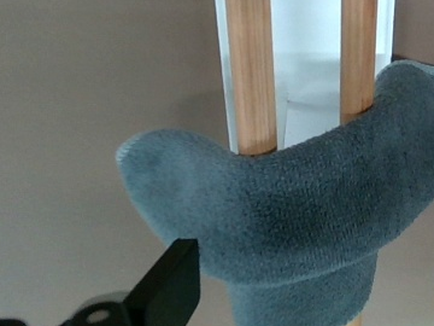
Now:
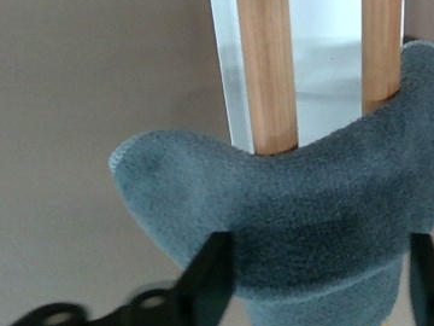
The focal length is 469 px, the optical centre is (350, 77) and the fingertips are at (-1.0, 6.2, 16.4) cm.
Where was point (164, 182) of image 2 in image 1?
[162, 176]
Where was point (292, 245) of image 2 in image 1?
[266, 236]
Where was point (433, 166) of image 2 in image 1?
[402, 175]
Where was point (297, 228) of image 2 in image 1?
[271, 221]
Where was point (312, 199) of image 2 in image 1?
[285, 196]
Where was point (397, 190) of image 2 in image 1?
[365, 194]
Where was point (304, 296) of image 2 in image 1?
[275, 282]
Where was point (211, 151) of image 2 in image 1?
[203, 150]
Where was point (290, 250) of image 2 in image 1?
[264, 240]
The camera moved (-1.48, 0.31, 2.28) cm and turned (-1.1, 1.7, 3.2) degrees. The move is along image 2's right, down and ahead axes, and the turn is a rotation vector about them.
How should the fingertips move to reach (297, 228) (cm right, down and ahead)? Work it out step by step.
In image 1: (271, 221)
Lens distortion: small
Without the rotation = (271, 221) rotated by (1.1, -1.7, -3.2) degrees = (265, 216)
Disparity in x = 265 - 297 = -32 px
Pixels from centre = 265 - 350 = -85 px
Depth = (focal length * move right - pixels from centre * move ahead) / disparity = (469 * (-1.48) - (-85) * 2.28) / (-32) = (-694.12 - (-193.8)) / (-32) = -500.32 / (-32) = 15.6 cm
Right of the camera = (x - centre x) * depth / focal length = (297 - 350) * 15.6 / 469 = -1.8 cm
Down from the camera = (y - centre y) * depth / focal length = (228 - 77) * 15.6 / 469 = 5.0 cm
From the fingertips = (right, down, depth) - fingertips = (-1.8, 5.0, 15.6) - (-1.0, 6.2, 16.4) = (-0.8, -1.2, -0.8) cm
Between the fingers? maybe
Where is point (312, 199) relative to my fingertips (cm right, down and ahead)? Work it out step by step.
In image 1: (285, 196)
Lens distortion: small
Without the rotation = (285, 196) rotated by (1.1, -1.7, -3.2) degrees = (278, 191)
Disparity in x = 278 - 312 = -34 px
Pixels from centre = 278 - 350 = -72 px
Depth = (focal length * move right - pixels from centre * move ahead) / disparity = (469 * (-1.48) - (-72) * 2.28) / (-34) = (-694.12 - (-164.16)) / (-34) = -529.96 / (-34) = 15.6 cm
Right of the camera = (x - centre x) * depth / focal length = (312 - 350) * 15.6 / 469 = -1.3 cm
Down from the camera = (y - centre y) * depth / focal length = (199 - 77) * 15.6 / 469 = 4.1 cm
From the fingertips = (right, down, depth) - fingertips = (-1.3, 4.1, 15.6) - (-1.0, 6.2, 16.4) = (-0.3, -2.1, -0.8) cm
Between the fingers? no
